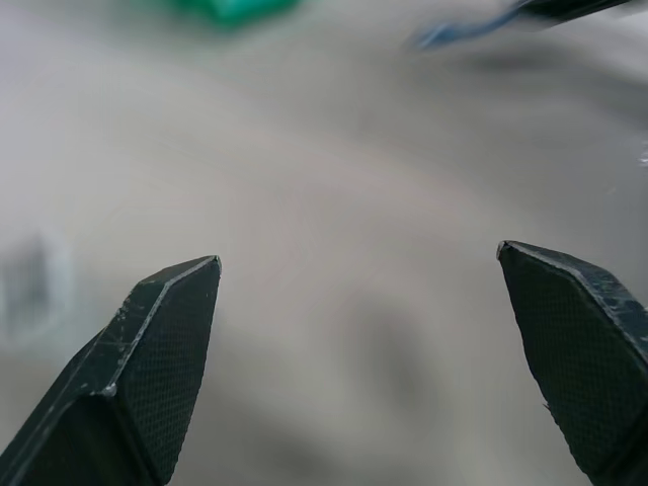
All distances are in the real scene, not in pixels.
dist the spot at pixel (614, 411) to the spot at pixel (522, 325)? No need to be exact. The distance of the spot at pixel (614, 411) from the spot at pixel (522, 325) is about 3 centimetres.
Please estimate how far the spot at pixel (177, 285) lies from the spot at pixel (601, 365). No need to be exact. As the crow flies, the spot at pixel (177, 285) to the spot at pixel (601, 365) is 7 centimetres.
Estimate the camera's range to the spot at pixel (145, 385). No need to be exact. As far as I can tell, the spot at pixel (145, 385) is 6 centimetres from the camera.
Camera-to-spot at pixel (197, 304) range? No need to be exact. From the lens, the spot at pixel (197, 304) is about 9 centimetres away.
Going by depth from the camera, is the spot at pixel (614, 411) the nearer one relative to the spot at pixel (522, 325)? Yes
